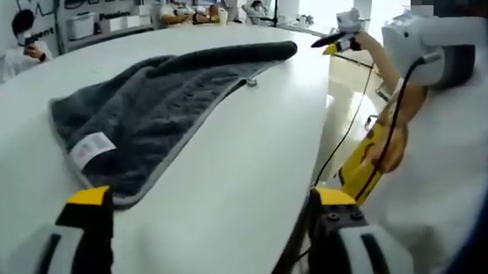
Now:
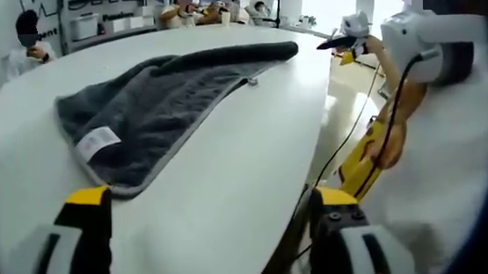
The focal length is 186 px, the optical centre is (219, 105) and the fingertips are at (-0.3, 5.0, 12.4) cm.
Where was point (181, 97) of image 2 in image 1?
[178, 100]
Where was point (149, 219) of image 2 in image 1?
[149, 223]
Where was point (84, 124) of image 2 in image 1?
[79, 128]
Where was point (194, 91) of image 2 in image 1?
[192, 93]
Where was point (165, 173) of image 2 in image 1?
[162, 180]
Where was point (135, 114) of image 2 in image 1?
[131, 118]
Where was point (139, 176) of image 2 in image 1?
[135, 185]
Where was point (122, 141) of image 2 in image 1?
[117, 148]
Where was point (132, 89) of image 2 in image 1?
[127, 91]
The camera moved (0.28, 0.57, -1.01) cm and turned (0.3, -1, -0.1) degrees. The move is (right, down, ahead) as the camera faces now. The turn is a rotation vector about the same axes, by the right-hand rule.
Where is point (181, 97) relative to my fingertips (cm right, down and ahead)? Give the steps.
In image 1: (178, 100)
Lens distortion: small
With the camera's turn undone = (178, 100) rotated by (-0.3, 1, 0.1) degrees = (181, 101)
Parallax in y = 101 - 97 = 4 px, too small to triangulate
Depth by eye ≈ 30.6 cm
Right of the camera = (x - centre x) × depth / focal length = (181 - 219) × 30.6 / 186 = -6.3 cm
Down from the camera = (y - centre y) × depth / focal length = (97 - 105) × 30.6 / 186 = -1.3 cm
Offset = (right, down, depth) - fingertips = (-6.3, -1.3, 30.6) - (-0.3, 5.0, 12.4) = (-6.0, -6.3, 18.2) cm
Between the fingers? no
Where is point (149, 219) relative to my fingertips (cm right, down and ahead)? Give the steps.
In image 1: (149, 223)
Lens distortion: too large to triangulate
Depth by eye ≈ 13.6 cm
Right of the camera ≈ -6.2 cm
Down from the camera ≈ 10.2 cm
Offset = (right, down, depth) - fingertips = (-6.2, 10.2, 13.6) - (-0.3, 5.0, 12.4) = (-5.9, 5.2, 1.2) cm
Between the fingers? no
